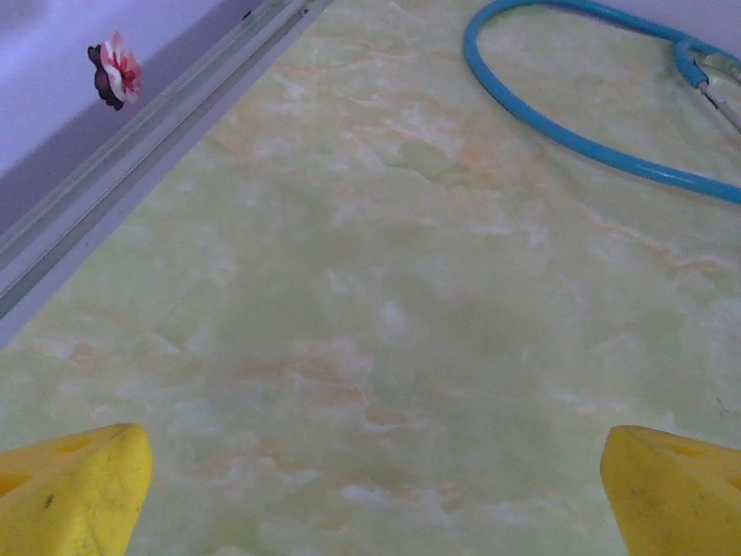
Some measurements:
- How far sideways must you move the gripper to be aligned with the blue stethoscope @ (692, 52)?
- Right: 227 mm.
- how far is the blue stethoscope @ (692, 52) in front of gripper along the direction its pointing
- 301 mm.
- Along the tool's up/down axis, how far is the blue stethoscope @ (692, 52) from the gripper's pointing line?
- Up: 55 mm.
